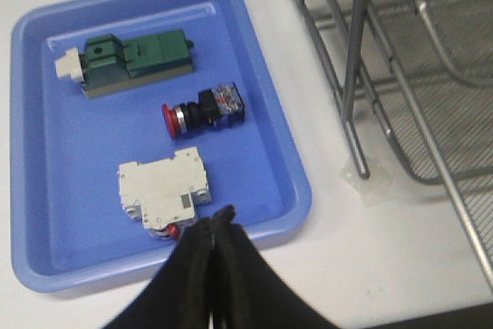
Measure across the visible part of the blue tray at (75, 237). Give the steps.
True size ≈ 25.8 cm
Edge pixels: (11, 157), (276, 97)
Size in the image = √((276 - 11)² + (157 - 97)²) = 272 px
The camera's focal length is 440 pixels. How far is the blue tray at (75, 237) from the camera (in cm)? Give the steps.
Depth = focal length × true size / size in the image = 440 × 25.8 / 272 = 41.7 cm
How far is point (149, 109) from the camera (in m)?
0.463
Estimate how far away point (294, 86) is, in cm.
46.3
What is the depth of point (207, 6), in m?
0.519
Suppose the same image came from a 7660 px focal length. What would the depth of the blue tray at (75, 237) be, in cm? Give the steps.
Depth = focal length × true size / size in the image = 7660 × 25.8 / 272 = 726.6 cm
